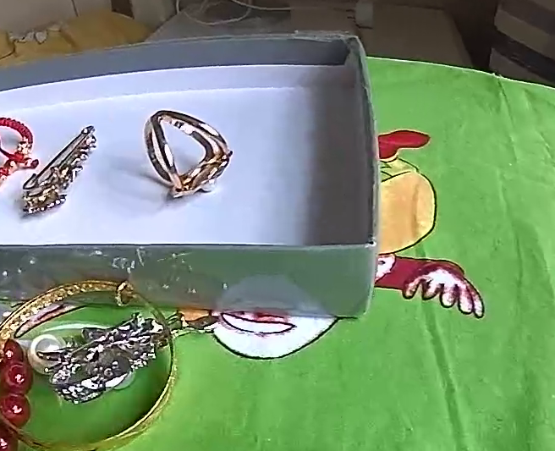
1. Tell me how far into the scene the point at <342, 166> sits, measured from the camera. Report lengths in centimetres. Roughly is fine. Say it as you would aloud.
twenty-three centimetres
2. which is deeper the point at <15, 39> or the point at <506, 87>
the point at <15, 39>
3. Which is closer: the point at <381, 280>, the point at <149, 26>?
the point at <381, 280>
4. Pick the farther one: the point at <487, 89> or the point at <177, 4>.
the point at <177, 4>
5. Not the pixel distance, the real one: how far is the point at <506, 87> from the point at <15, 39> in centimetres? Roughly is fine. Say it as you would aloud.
ninety-four centimetres
